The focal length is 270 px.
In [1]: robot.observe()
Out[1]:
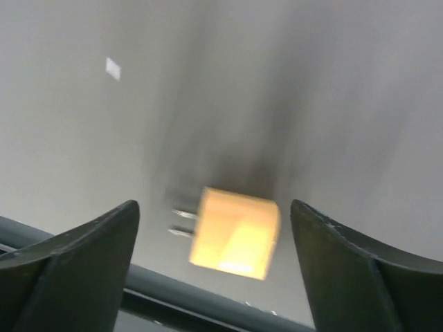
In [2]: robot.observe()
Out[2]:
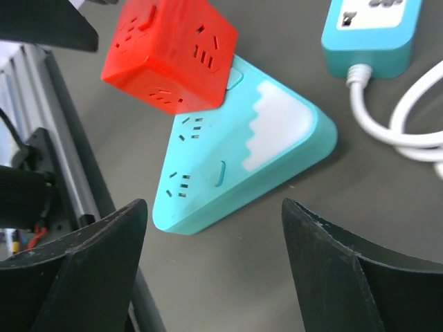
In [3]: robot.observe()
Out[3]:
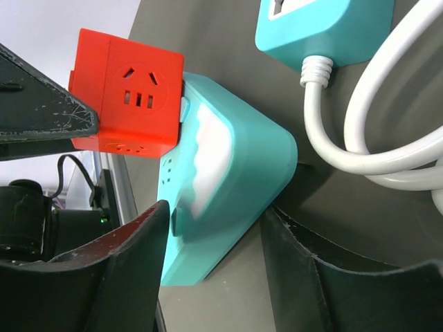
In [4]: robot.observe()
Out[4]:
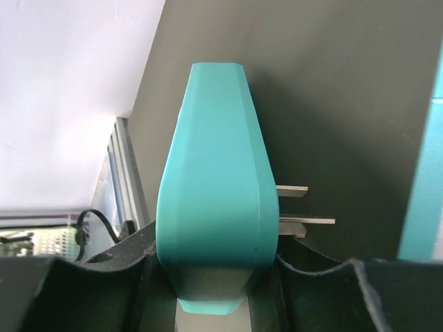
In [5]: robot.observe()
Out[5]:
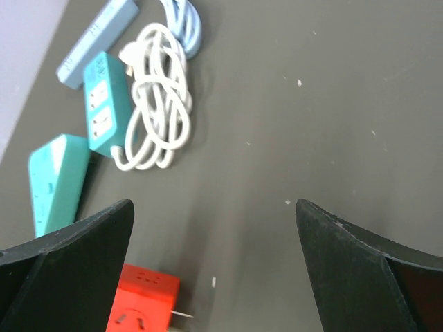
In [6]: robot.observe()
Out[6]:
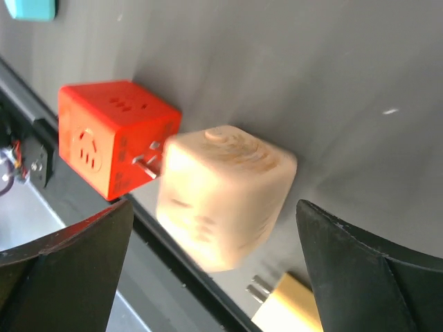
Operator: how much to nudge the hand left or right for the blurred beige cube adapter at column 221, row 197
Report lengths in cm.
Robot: right by 0.4cm
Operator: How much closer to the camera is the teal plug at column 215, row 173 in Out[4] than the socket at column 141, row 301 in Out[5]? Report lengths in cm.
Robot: 11.7cm
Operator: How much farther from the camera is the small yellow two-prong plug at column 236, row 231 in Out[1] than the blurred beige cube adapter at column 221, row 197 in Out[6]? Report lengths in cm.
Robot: 2.2cm
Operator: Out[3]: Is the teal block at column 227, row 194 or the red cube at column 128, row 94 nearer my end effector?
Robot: the teal block
